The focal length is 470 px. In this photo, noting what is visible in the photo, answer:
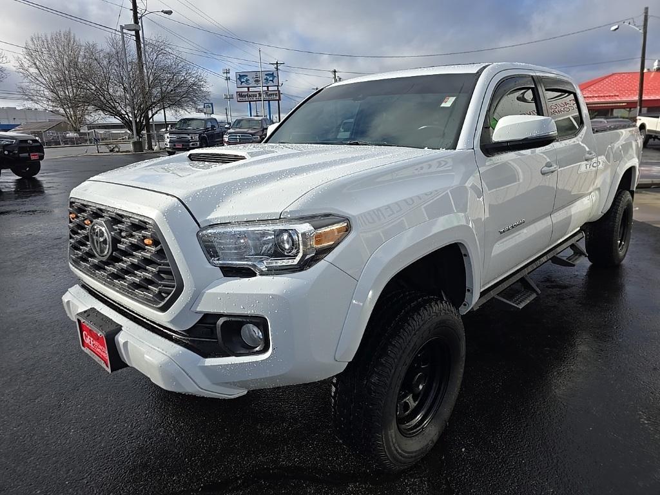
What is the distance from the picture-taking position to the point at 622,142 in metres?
4.55

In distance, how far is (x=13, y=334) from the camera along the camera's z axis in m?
3.64

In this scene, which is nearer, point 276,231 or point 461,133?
point 276,231

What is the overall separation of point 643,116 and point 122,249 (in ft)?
100

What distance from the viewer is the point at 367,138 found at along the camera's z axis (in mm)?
2922

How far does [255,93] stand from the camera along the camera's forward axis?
6856 centimetres

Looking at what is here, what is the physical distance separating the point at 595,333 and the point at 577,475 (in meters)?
1.76

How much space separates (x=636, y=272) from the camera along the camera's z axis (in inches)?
194

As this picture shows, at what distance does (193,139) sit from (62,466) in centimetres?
2172

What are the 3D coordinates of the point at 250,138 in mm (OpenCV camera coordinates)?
(-872, -1196, 5168)

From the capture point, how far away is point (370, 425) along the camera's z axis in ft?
6.27

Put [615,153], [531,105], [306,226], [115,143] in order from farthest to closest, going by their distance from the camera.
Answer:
[115,143] → [615,153] → [531,105] → [306,226]

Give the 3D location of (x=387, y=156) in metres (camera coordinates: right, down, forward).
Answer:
(0.28, -0.44, 2.31)

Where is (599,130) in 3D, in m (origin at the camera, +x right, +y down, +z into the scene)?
(2.41, -1.04, 4.21)

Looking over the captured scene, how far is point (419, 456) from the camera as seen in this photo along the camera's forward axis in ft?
7.16

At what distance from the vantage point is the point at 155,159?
9.47 feet

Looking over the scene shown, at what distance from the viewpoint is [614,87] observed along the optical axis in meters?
39.8

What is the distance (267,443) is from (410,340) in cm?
98

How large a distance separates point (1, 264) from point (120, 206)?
467cm

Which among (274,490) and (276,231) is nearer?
(276,231)

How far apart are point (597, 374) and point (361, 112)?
226 cm

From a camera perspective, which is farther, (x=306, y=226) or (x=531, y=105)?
(x=531, y=105)

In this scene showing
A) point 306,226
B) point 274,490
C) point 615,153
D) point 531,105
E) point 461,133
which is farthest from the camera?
point 615,153
